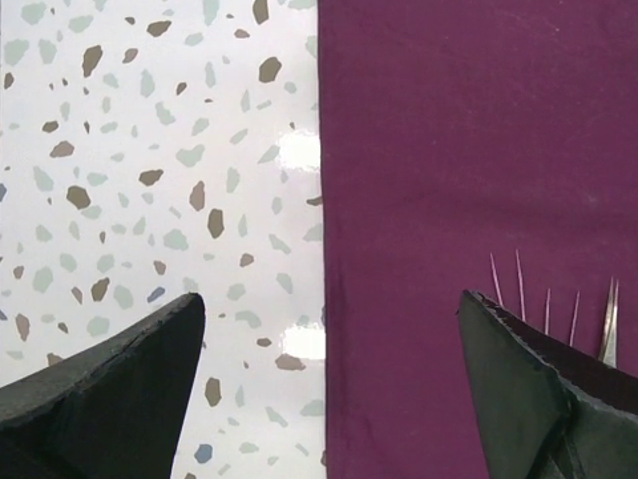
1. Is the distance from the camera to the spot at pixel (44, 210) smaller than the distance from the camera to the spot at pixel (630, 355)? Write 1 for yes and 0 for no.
0
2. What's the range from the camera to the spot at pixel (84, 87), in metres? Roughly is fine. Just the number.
0.39
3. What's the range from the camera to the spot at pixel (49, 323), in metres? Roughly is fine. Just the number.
0.41
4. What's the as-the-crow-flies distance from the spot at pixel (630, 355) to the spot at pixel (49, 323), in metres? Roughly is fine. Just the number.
0.41
